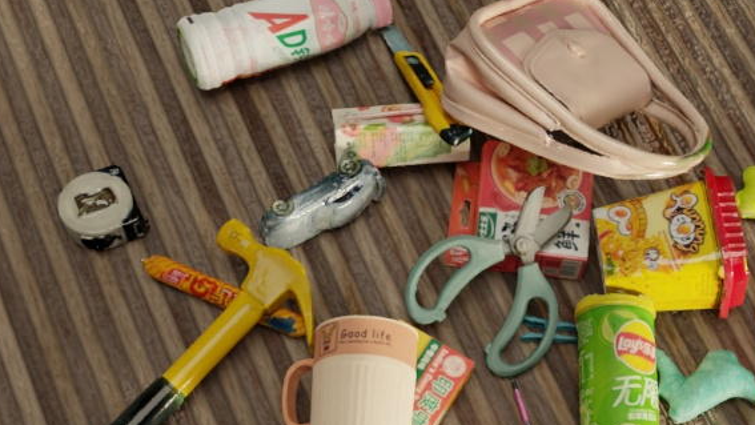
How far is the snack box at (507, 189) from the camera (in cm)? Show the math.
Edges: (453, 183), (590, 234)
Real span ≈ 13.3 cm
Span in the image = sqrt((590 - 453)^2 + (234 - 183)^2) = 146 px
Focal length ≈ 1220 px
Depth = focal length * real span / span in the image = 1220 * 13.3 / 146 = 111.1 cm
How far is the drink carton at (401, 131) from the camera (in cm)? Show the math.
Edges: (333, 153), (471, 142)
Real span ≈ 12.7 cm
Span in the image = sqrt((471 - 333)^2 + (153 - 142)^2) = 138 px
Depth = focal length * real span / span in the image = 1220 * 12.7 / 138 = 112.3 cm
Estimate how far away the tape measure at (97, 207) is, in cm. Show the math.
Edges: (81, 174), (117, 246)
Real span ≈ 7.0 cm
Span in the image = sqrt((117 - 81)^2 + (246 - 174)^2) = 80 px
Depth = focal length * real span / span in the image = 1220 * 7.0 / 80 = 106.8 cm
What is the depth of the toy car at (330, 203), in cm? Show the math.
Edges: (263, 241), (380, 171)
Real span ≈ 12.1 cm
Span in the image = sqrt((380 - 263)^2 + (241 - 171)^2) = 136 px
Depth = focal length * real span / span in the image = 1220 * 12.1 / 136 = 108.5 cm
